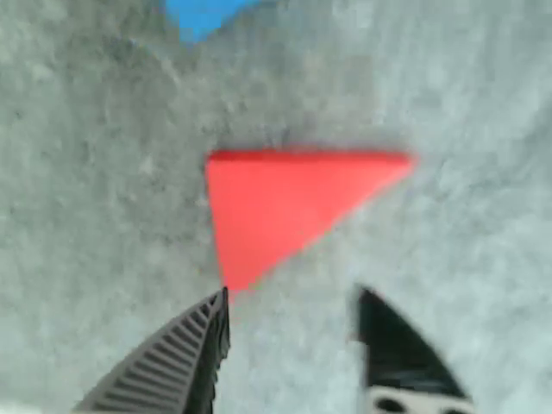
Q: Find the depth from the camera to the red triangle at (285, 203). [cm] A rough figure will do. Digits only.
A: 14
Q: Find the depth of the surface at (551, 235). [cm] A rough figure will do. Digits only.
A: 14
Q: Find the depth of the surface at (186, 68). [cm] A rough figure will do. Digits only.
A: 12
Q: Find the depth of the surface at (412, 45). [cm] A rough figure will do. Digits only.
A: 11
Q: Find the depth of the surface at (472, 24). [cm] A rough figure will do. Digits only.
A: 10
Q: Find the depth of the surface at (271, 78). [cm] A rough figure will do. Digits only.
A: 12
